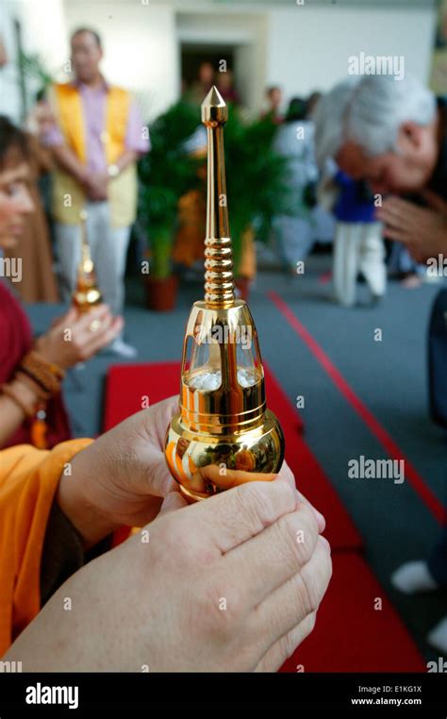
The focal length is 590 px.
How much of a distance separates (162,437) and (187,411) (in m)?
0.09

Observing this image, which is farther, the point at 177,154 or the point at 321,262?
the point at 321,262

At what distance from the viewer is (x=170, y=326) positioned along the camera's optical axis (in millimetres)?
2668

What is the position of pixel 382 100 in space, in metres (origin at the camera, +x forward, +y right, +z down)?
(1.18, 0.32, -0.52)

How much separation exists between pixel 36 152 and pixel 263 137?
1.20 metres

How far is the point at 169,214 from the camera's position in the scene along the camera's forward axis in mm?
2811

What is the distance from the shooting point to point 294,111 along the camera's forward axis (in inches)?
145

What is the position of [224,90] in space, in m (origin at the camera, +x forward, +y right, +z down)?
(2.79, 0.01, -1.27)

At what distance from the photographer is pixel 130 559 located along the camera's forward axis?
30 centimetres

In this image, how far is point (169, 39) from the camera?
4.94 m

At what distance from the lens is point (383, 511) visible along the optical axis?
1.78 ft

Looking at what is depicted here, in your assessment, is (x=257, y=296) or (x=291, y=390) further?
(x=257, y=296)

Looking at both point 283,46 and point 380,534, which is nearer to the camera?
point 380,534

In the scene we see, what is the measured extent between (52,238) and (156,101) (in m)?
1.52

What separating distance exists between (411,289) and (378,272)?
57cm

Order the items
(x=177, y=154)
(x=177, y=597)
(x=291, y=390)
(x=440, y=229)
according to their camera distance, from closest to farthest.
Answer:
(x=177, y=597)
(x=440, y=229)
(x=291, y=390)
(x=177, y=154)

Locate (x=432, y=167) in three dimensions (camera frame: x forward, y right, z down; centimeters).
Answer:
(134, 47, -43)

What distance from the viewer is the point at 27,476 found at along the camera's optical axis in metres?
0.45

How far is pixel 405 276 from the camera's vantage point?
396 cm

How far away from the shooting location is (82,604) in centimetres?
30

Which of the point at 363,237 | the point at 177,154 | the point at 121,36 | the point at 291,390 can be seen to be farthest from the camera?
the point at 121,36

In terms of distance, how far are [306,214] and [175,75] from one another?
2461 millimetres

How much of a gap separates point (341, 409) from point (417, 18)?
3909mm
